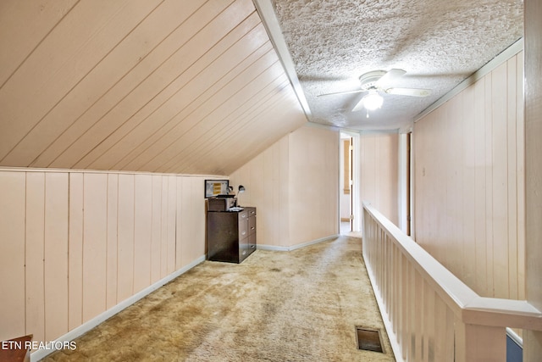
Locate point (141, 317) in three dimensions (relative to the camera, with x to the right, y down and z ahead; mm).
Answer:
(-1114, 1176, 2143)

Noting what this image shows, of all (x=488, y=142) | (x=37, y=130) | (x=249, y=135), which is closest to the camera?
(x=37, y=130)

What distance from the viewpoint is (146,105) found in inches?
62.6

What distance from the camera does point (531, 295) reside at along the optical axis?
2.40ft

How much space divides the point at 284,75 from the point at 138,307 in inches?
99.6

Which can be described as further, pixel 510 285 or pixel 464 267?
pixel 464 267

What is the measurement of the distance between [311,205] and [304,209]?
19 cm

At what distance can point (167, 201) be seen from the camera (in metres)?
2.86

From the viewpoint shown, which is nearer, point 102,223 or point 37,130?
point 37,130

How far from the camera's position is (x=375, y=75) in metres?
2.31

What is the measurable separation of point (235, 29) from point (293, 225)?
3.23 meters

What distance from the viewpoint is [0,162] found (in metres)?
1.37

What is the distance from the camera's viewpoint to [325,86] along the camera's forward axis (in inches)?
105

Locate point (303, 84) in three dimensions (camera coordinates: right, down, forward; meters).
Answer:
(0.35, -1.02, 2.63)

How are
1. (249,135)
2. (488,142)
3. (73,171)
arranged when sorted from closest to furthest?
(73,171) < (488,142) < (249,135)

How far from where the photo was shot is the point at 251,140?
132 inches

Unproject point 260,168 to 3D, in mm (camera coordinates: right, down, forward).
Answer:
(-179, -215, 4211)

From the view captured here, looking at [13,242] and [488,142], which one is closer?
[13,242]

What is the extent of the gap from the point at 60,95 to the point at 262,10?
44.7 inches

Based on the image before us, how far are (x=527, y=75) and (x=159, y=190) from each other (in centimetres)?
286

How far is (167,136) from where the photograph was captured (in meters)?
2.07

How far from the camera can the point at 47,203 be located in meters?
1.66

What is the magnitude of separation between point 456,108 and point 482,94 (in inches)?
19.3
